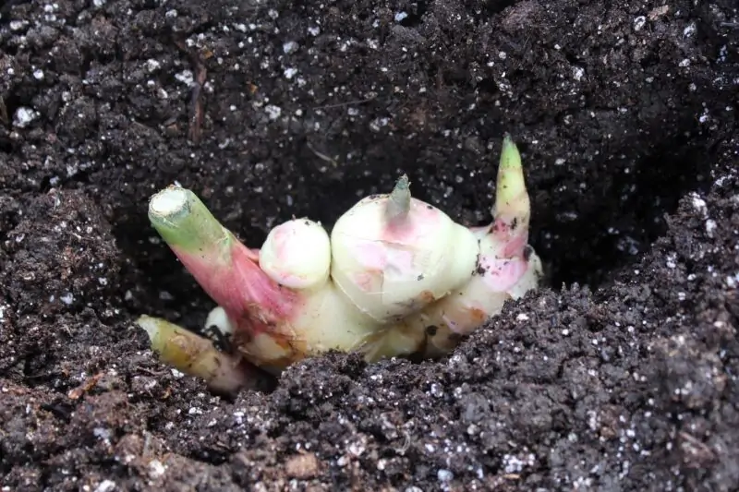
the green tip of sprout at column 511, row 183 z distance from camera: 12.6in
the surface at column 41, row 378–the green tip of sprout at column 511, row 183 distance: 5.6in
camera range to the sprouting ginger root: 12.2in
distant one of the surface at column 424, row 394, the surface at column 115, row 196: the surface at column 115, row 196
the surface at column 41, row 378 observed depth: 12.1in
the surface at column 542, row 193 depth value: 13.9in
